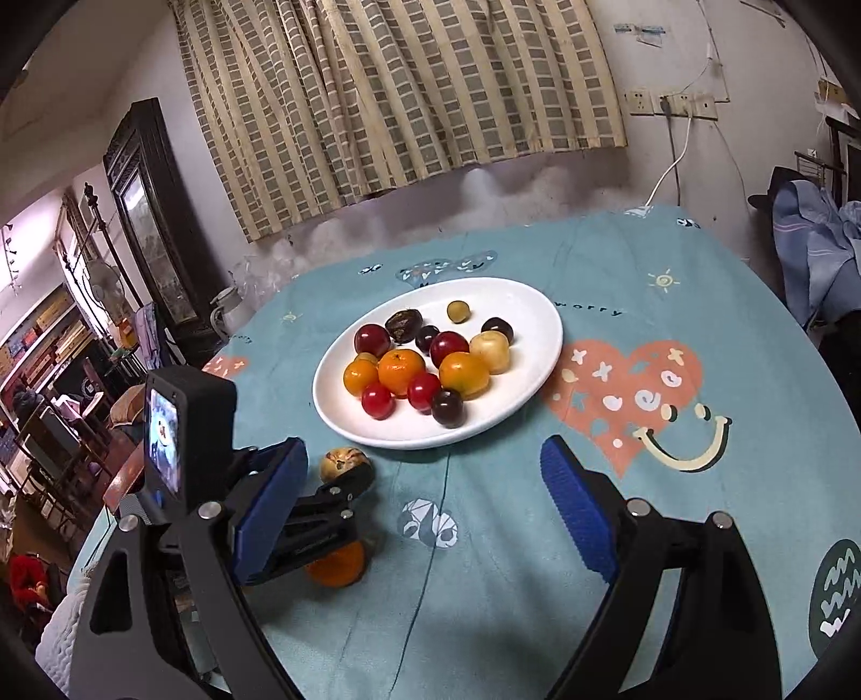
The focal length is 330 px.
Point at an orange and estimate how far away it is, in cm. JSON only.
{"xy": [399, 365], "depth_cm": 29.9}
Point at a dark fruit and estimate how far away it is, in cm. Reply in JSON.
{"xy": [446, 404], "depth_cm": 25.6}
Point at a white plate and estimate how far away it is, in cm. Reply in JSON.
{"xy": [533, 317], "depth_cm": 32.8}
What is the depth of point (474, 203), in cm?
101.4
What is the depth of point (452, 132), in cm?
85.8
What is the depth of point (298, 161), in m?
1.015
